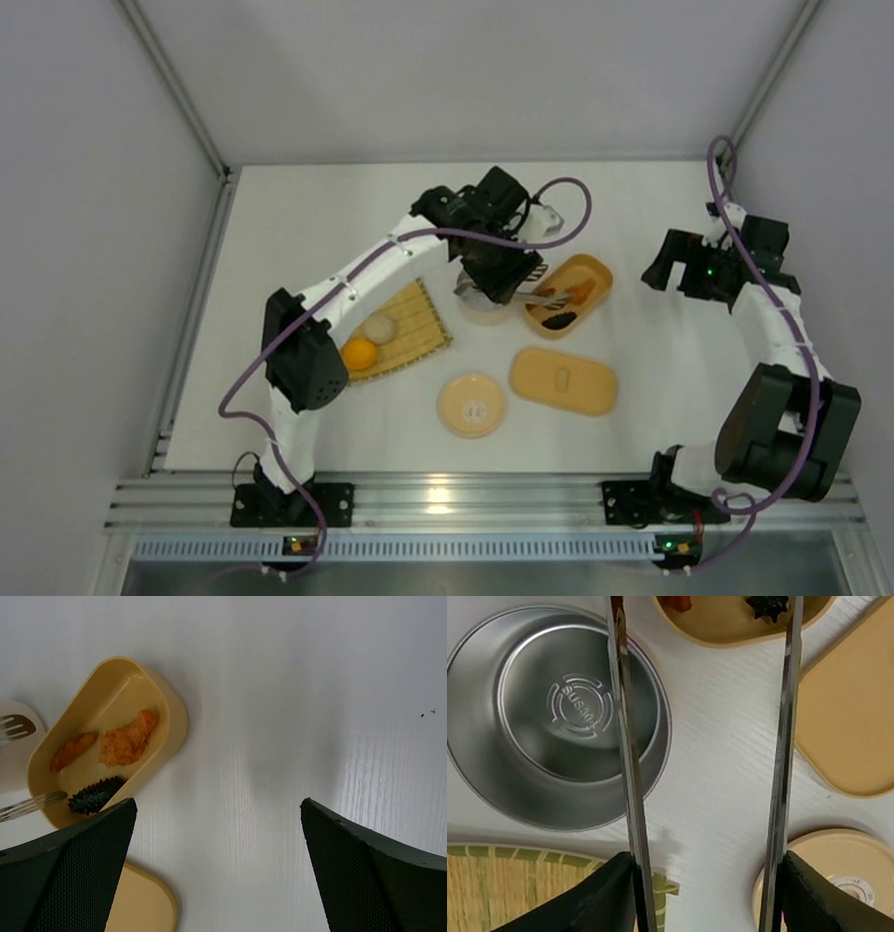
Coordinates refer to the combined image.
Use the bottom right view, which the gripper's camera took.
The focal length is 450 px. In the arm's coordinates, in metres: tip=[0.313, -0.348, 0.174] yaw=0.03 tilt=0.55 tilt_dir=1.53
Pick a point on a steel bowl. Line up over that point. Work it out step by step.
Steel bowl: at (554, 716)
Where the gripper would land: (698, 757)
Offset right in the image ≈ -0.090 m
Offset up in the image ≈ 0.030 m
Image right, in the arm's axes = (cos(yaw), sin(yaw)) = (cos(0.03), sin(0.03)) = (1.000, 0.030)
Image up, in the arm's axes = (-sin(yaw), cos(yaw)) = (-0.030, 1.000)
Move = offset right × image right + offset up × image up = -0.090 × (1.000, 0.030) + 0.030 × (-0.030, 1.000) = (-0.091, 0.027) m
Goal = tip + move = (0.313, -0.348) + (-0.091, 0.027) = (0.222, -0.321) m
Length of the move = √((-0.091)² + 0.027²) = 0.095 m
Lined up to begin with (within 0.02 m)? 0.095 ≥ 0.02, so no
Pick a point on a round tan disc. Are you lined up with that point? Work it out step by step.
Round tan disc: at (846, 877)
Where the gripper would land: (698, 757)
Offset right in the image ≈ 0.106 m
Offset up in the image ≈ -0.089 m
Image right, in the arm's axes = (cos(yaw), sin(yaw)) = (cos(0.03), sin(0.03)) = (1.000, 0.030)
Image up, in the arm's axes = (-sin(yaw), cos(yaw)) = (-0.030, 1.000)
Move = offset right × image right + offset up × image up = 0.106 × (1.000, 0.030) + (-0.089) × (-0.030, 1.000) = (0.109, -0.086) m
Goal = tip + move = (0.313, -0.348) + (0.109, -0.086) = (0.422, -0.434) m
Length of the move = √(0.109² + (-0.086)²) = 0.139 m
Lined up (within 0.02 m)? 0.139 ≥ 0.02, so no
